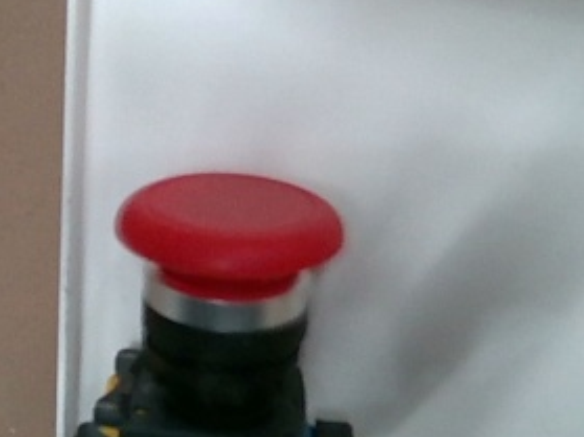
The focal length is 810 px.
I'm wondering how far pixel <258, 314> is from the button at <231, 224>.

1.7 cm

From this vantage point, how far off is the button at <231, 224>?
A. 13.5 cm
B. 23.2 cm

A

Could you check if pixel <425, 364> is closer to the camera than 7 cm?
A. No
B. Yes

A

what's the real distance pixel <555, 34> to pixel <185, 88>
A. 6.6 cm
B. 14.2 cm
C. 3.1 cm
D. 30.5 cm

A

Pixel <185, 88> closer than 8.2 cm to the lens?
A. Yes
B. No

B

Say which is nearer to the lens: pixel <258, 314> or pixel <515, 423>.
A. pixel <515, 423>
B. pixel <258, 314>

B

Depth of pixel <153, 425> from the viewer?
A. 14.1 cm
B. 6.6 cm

A

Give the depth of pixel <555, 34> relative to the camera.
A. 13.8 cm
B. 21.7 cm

A

